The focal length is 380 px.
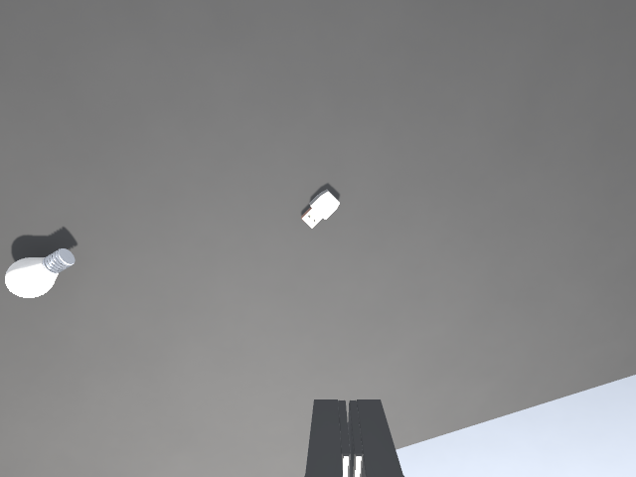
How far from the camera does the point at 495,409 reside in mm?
412

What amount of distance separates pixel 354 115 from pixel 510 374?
0.312 meters

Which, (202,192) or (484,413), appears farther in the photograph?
(484,413)

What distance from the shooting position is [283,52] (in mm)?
249

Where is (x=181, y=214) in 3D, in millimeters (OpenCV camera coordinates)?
(-101, -18, 281)

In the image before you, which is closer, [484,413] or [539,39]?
[539,39]

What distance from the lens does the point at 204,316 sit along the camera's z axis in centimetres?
31.7

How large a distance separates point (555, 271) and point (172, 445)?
398mm

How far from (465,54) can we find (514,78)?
43 mm

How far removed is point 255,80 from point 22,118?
151 millimetres

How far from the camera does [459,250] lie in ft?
1.074

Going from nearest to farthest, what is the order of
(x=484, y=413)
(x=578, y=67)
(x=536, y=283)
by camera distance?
(x=578, y=67) < (x=536, y=283) < (x=484, y=413)

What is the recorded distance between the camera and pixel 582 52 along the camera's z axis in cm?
27.7

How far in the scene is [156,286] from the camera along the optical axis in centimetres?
30.0

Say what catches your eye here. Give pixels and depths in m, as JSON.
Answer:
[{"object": "USB stick", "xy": [320, 208], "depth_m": 0.287}, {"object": "bulb", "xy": [37, 273], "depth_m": 0.259}]

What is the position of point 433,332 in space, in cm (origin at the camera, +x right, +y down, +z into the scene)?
(10.9, 8.9, 35.8)

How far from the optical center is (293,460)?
0.397 meters

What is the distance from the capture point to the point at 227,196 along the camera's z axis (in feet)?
0.920
